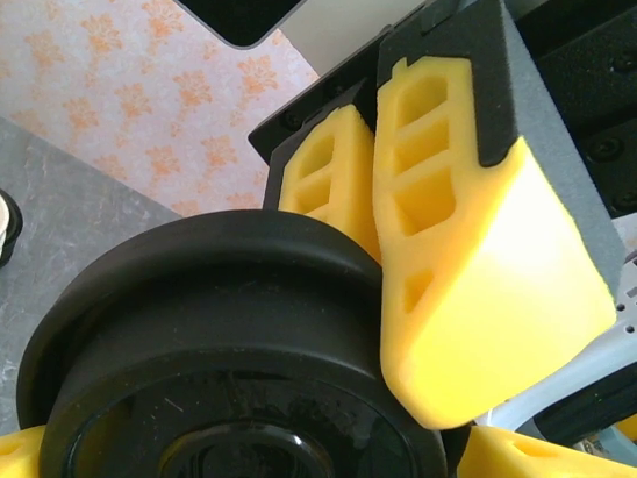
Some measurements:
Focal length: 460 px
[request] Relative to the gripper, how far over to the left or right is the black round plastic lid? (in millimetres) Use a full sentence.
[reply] The lateral move that lines the hand up with the black round plastic lid is 3 mm left.
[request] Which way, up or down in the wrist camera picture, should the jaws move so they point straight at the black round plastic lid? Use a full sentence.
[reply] Per the wrist feed, pointing the jaws at the black round plastic lid needs a move up.
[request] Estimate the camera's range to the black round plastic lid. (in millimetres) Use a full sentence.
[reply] The depth of the black round plastic lid is 67 mm.
